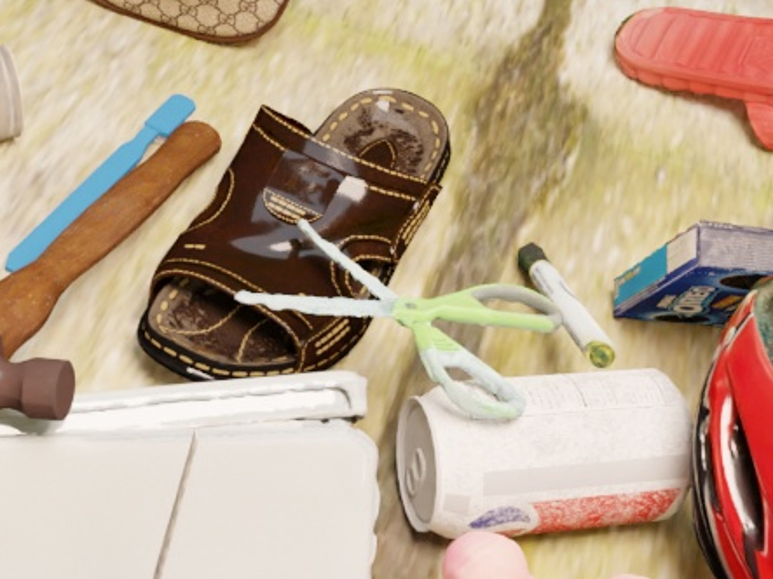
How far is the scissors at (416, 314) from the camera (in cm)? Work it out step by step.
Edges: (243, 291), (503, 421)
True size parallel to the image plane ≈ 14.3 cm
Apparent size = √((503 − 243)² + (421 − 291)²) = 291 px
Focal length ≈ 1600 px
Distance from the camera = focal length × true size / apparent size = 1600 × 14.3 / 291 = 78.6 cm
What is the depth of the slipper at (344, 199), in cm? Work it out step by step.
Edges: (370, 88), (216, 378)
True size parallel to the image plane ≈ 18.0 cm
Apparent size = √((370 − 216)² + (378 − 88)²) = 328 px
Distance from the camera = focal length × true size / apparent size = 1600 × 18.0 / 328 = 87.8 cm
